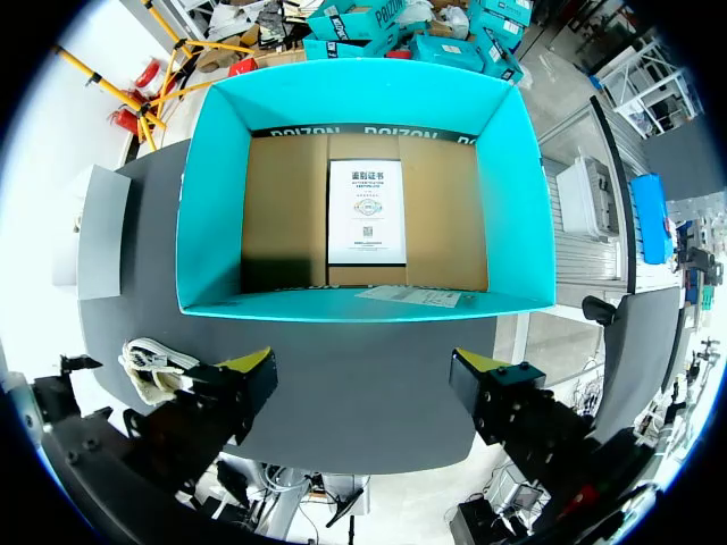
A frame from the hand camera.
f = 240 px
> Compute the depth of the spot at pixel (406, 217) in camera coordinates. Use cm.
34.4
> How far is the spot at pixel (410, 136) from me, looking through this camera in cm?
34.0
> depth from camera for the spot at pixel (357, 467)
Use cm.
35.3
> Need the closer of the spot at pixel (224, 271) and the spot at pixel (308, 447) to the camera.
spot at pixel (224, 271)
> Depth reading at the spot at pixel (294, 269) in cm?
34.3
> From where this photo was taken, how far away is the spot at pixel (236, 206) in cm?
31.5
